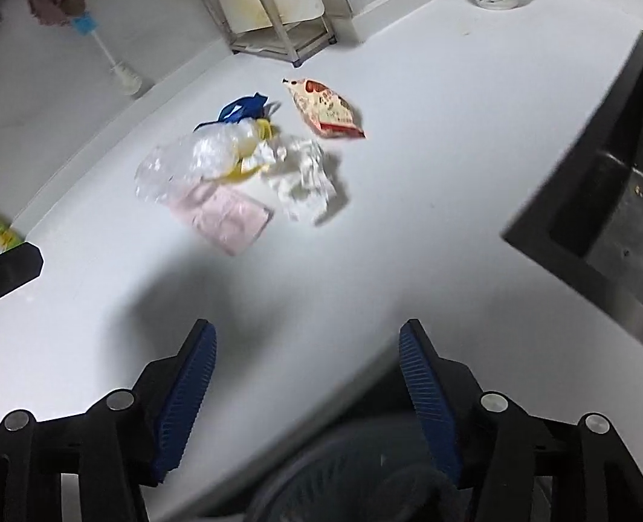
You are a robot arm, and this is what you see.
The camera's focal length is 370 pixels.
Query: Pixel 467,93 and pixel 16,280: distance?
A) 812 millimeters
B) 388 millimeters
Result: B) 388 millimeters
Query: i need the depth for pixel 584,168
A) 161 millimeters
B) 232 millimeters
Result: B) 232 millimeters
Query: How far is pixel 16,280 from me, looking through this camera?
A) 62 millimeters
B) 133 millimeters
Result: B) 133 millimeters
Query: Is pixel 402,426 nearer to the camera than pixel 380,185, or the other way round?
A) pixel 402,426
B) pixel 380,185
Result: A) pixel 402,426
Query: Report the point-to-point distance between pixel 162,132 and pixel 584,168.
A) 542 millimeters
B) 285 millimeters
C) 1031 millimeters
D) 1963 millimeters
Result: A) 542 millimeters
